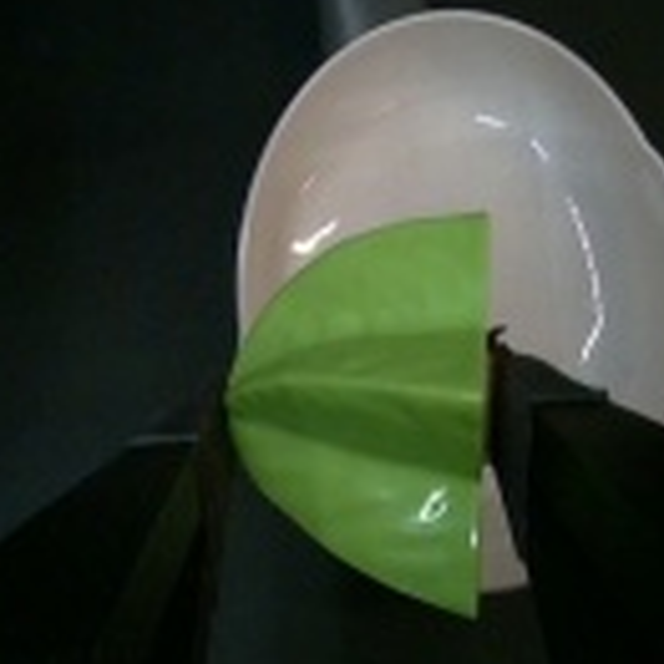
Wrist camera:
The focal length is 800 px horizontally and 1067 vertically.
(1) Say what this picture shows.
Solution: A glossy green, leaf-like object is between dark gripper fingers, in front of a shiny whitish dish.
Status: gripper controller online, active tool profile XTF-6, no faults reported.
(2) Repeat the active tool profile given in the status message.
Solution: XTF-6
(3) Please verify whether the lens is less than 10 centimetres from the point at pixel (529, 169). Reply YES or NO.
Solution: NO
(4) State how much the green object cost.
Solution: Can't tell from the photo.
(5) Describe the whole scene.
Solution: A bright green object with a pointed left end and a straight right edge sits between two dark gripper fingers. Behind it is a glossy, pale, rounded dish with light reflecting off its inside. The surroundings are very dark and the image is somewhat blurry.
